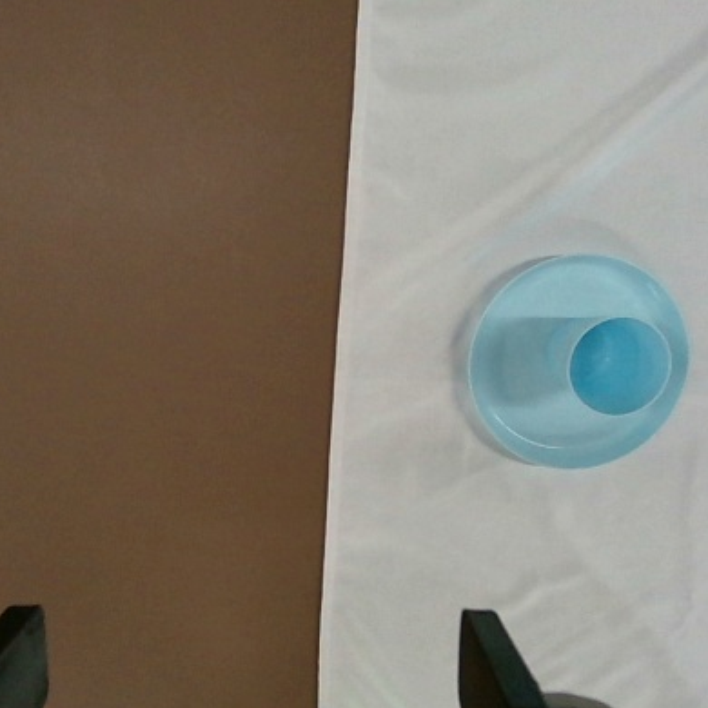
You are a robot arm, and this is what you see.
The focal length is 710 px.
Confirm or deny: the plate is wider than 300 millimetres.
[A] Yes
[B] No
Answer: B
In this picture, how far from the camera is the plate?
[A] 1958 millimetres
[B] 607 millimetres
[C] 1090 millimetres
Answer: B
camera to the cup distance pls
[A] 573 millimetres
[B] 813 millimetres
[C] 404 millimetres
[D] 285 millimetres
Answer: A
